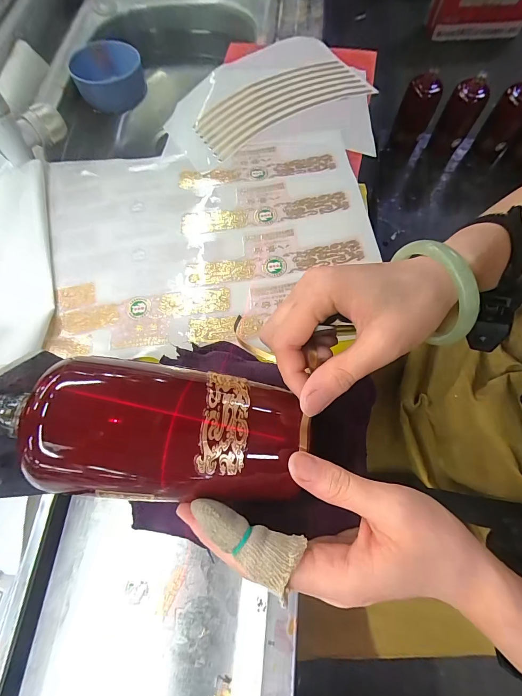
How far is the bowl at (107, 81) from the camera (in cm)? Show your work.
Opposite edges: (70, 76), (144, 76)
True size: about 12.1 cm
Size in the image = 144 - 70 = 74 px
Focal length: about 320 px
Distance = focal length * true size / size in the image = 320 * 12.1 / 74 = 52.3 cm
